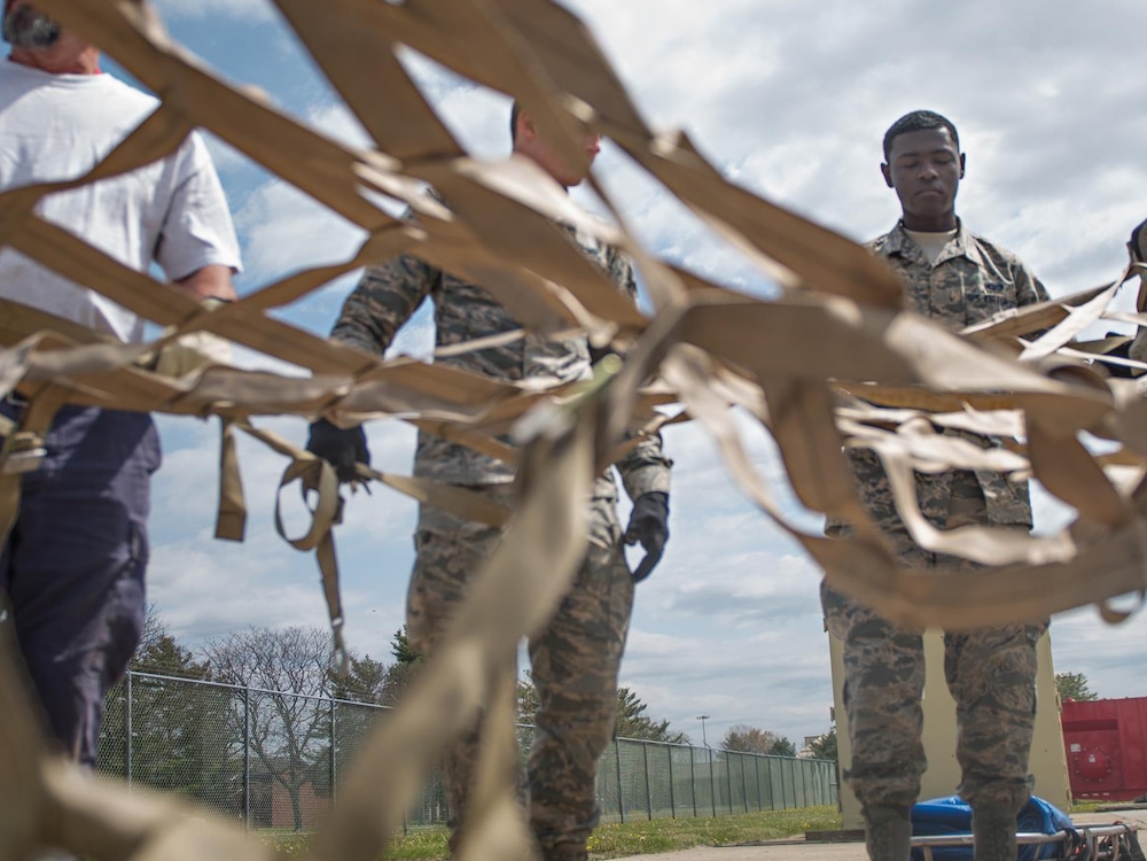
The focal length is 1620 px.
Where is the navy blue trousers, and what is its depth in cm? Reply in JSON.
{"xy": [51, 633], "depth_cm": 244.8}
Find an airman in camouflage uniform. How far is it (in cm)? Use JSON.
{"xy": [468, 541], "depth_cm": 321.6}
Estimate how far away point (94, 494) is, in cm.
250.4
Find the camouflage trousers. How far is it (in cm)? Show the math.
Location: (555, 665)
Edges: (496, 490), (578, 844)
Size in pixels = √((578 - 496)² + (844 - 490)²) = 363 px
Actual size ≈ 73.5 cm
Depth = focal length × actual size / size in pixels = 1620 × 73.5 / 363 = 328.0 cm
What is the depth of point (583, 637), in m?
3.261
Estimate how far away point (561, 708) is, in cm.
328.5
